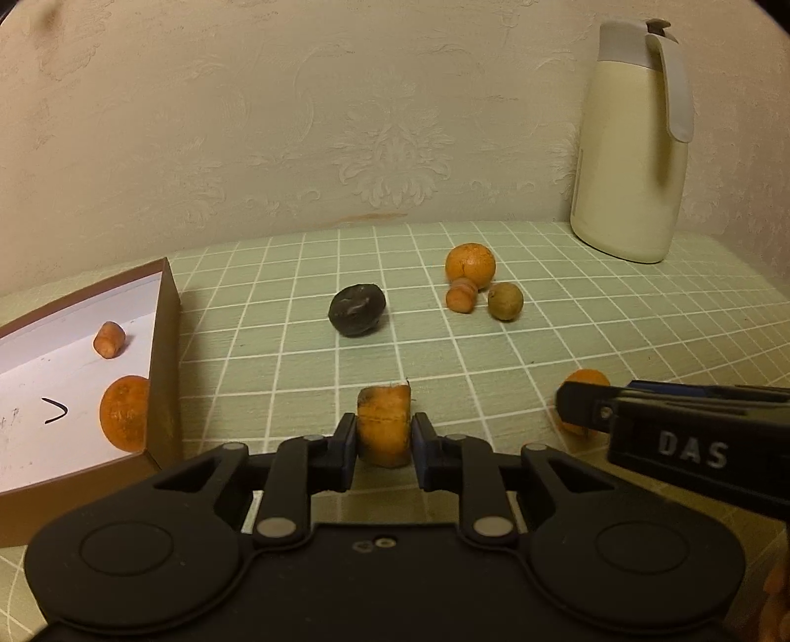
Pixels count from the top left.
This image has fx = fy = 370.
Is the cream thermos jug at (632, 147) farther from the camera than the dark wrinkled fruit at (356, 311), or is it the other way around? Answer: The cream thermos jug.
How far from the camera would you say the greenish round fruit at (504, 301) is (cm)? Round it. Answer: 24 cm.
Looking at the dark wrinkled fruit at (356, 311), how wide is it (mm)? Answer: 39 mm.
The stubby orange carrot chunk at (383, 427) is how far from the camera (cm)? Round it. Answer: 14 cm.
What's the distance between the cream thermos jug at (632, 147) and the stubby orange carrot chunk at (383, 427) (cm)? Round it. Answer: 35 cm.
